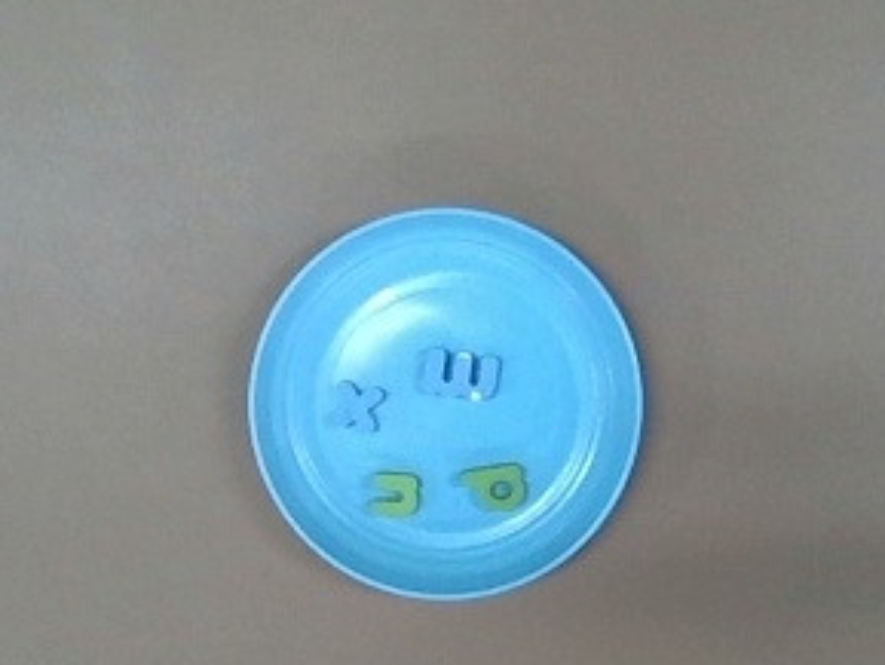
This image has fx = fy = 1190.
Q: Could a parallel gripper set to 0.08 metres close around the blue plate? Return JSON.
A: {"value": false}
